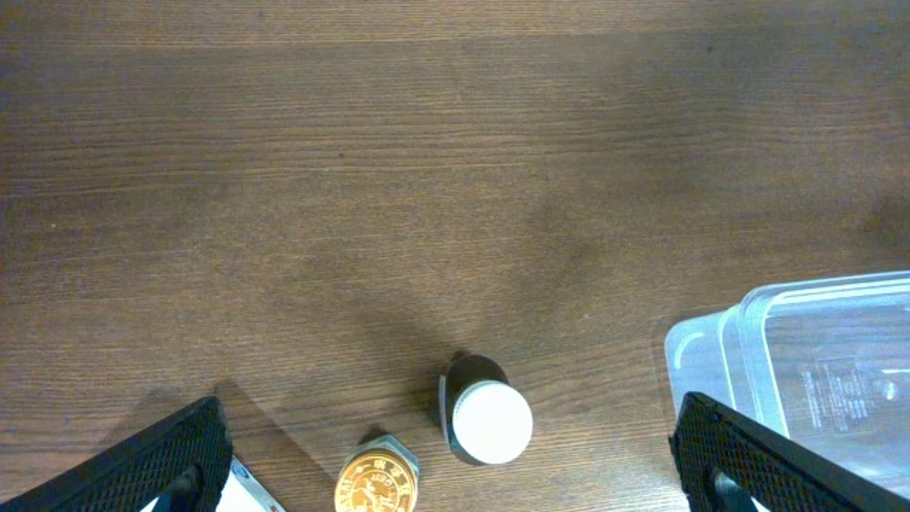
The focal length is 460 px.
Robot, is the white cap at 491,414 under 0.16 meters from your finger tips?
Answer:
Yep
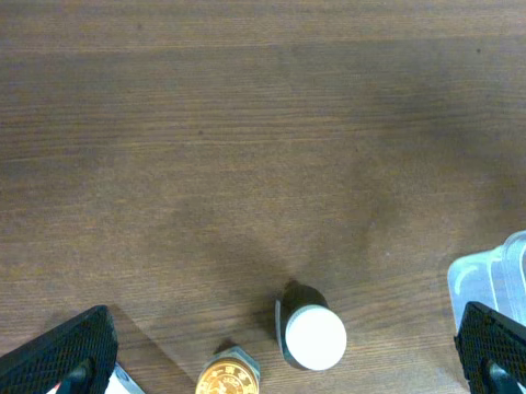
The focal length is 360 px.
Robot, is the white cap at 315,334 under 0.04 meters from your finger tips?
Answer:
Nope
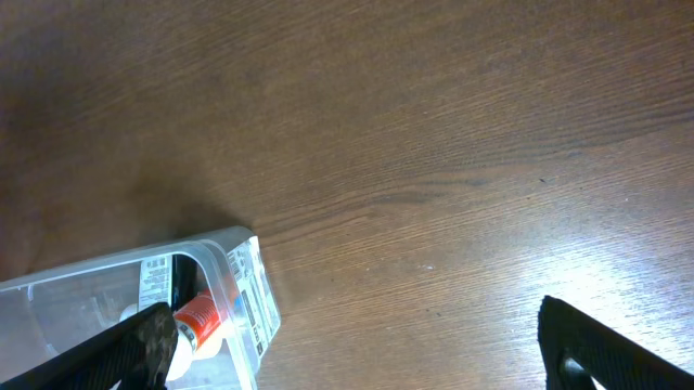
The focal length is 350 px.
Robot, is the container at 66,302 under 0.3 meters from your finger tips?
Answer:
Nope
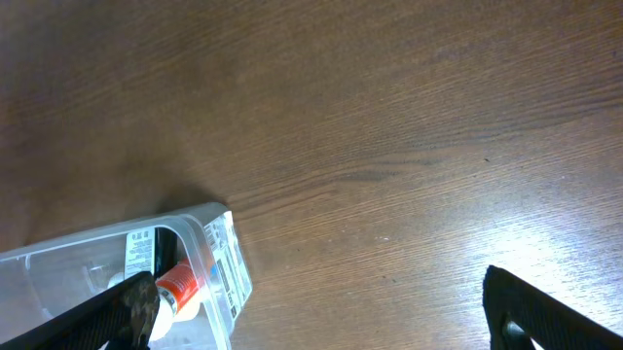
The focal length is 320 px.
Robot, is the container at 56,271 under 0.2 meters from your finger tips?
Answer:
Nope
